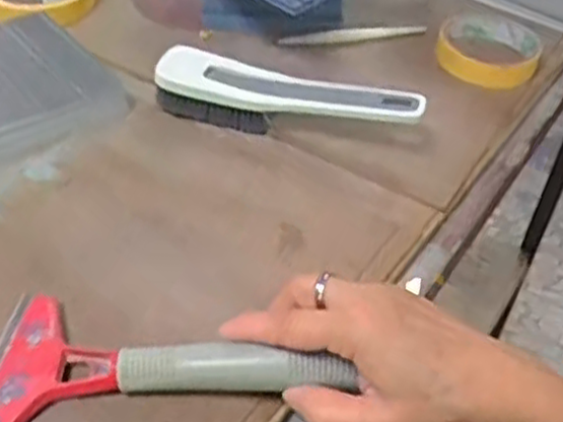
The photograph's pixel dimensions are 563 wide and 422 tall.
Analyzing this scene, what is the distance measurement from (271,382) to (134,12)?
42.7 centimetres

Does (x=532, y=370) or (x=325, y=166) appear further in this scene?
(x=325, y=166)

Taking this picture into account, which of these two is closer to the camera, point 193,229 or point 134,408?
point 134,408

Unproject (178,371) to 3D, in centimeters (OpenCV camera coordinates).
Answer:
(-5.2, 8.1, 38.7)

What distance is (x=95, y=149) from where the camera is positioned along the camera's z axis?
53.8 centimetres

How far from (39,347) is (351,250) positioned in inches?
7.87

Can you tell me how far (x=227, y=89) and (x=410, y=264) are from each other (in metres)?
0.189

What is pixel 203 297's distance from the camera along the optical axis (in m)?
0.457

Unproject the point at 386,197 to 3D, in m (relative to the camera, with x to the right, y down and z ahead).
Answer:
(0.074, -0.010, 0.538)

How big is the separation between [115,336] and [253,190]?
151 millimetres

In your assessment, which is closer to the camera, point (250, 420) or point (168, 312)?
point (250, 420)

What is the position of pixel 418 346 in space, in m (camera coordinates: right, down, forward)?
(0.063, 0.062, 0.354)

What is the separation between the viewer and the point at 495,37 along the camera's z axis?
27.78 inches

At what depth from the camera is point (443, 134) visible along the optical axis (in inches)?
23.11

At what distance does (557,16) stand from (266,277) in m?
0.446

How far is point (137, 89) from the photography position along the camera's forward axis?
0.599 m

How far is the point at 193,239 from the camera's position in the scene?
0.490 metres

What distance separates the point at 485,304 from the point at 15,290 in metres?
0.840

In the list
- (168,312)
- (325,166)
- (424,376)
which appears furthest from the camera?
(325,166)

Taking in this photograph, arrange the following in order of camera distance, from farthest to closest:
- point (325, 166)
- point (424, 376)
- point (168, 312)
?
1. point (325, 166)
2. point (168, 312)
3. point (424, 376)

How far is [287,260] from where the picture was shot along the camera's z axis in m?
0.481

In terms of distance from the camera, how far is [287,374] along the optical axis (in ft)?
1.261

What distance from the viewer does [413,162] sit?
56.8 cm
